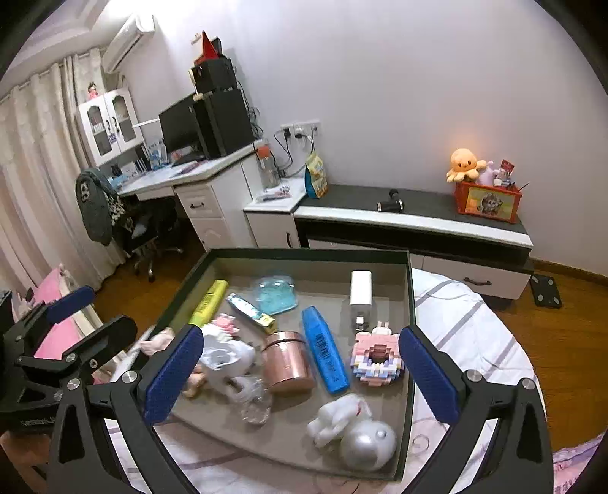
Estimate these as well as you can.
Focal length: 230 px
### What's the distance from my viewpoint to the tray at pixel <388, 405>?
17.7 centimetres.

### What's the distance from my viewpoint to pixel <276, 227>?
125.1 centimetres.

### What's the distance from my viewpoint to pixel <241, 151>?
117.0 centimetres.

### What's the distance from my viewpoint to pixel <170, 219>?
173.3 centimetres.

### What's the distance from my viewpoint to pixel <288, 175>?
143.6 centimetres.

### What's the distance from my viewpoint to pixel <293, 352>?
20.1 centimetres.

